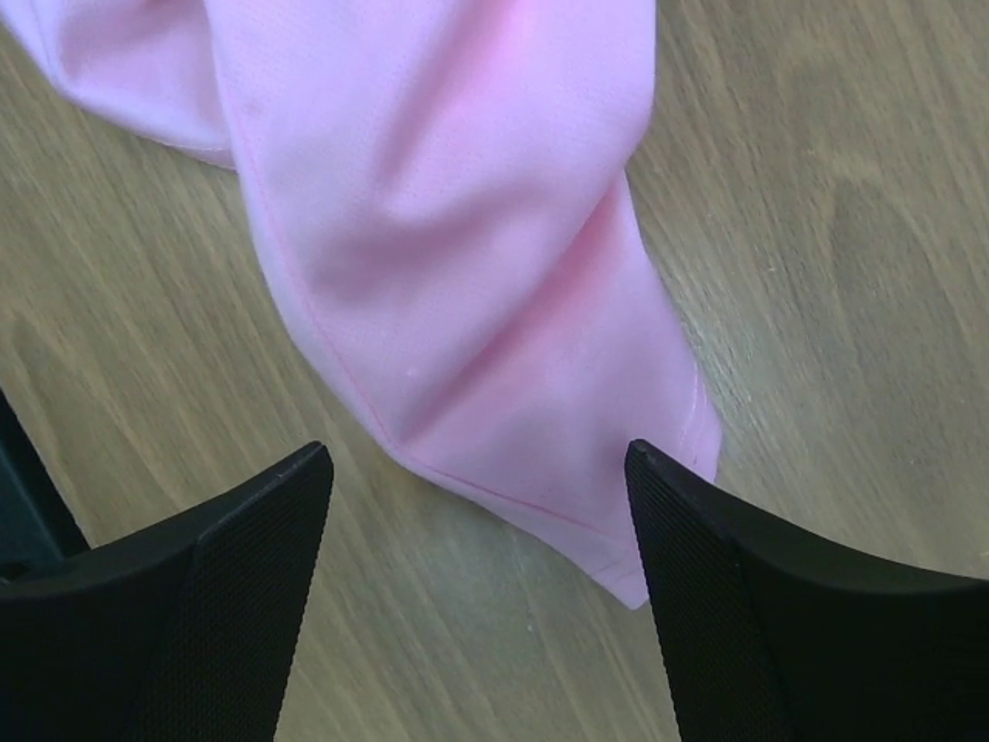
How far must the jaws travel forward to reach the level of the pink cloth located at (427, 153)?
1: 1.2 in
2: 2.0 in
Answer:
1
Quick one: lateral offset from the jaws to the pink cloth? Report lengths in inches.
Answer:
Left by 0.3 in
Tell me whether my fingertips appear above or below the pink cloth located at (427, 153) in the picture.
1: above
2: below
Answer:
2
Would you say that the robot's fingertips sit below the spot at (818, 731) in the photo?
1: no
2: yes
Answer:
1
